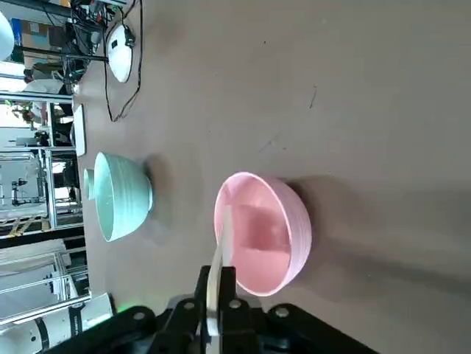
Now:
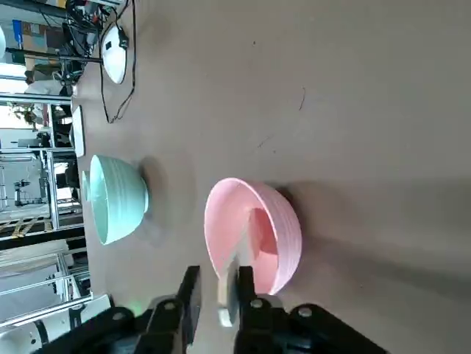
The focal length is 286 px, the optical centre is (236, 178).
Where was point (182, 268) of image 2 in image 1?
[186, 266]
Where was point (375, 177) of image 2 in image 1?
[387, 173]
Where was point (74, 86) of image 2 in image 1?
[76, 85]
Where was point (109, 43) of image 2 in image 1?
[115, 41]
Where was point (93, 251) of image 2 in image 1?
[93, 251]
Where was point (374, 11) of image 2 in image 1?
[387, 12]
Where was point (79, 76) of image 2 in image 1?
[82, 74]
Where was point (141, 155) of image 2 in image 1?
[146, 154]
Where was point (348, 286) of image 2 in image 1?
[358, 280]
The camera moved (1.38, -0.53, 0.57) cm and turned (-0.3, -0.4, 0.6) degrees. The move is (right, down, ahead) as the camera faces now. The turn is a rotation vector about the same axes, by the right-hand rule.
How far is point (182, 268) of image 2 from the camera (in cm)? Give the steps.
In image 1: (186, 266)
Lens distortion: small
Without the rotation = (186, 266) rotated by (0.3, 0.4, -0.6) degrees = (189, 265)
Parallax in x = 189 − 182 = 7 px, too small to triangulate
Depth ≈ 52.4 cm
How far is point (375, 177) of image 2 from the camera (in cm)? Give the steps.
In image 1: (387, 173)
Lens distortion: small
Without the rotation = (387, 173) rotated by (0.3, 0.4, -0.6) degrees = (390, 170)
Parallax in x = 390 − 375 = 15 px
Pixels from centre = 390 − 236 = 154 px
Depth = (focal length × move right − pixels from centre × move ahead) / parallax = (286 × 1.38 − 154 × 0.57) / 15 = (394.68 − 87.78) / 15 = 306.9 / 15 = 20.5 cm
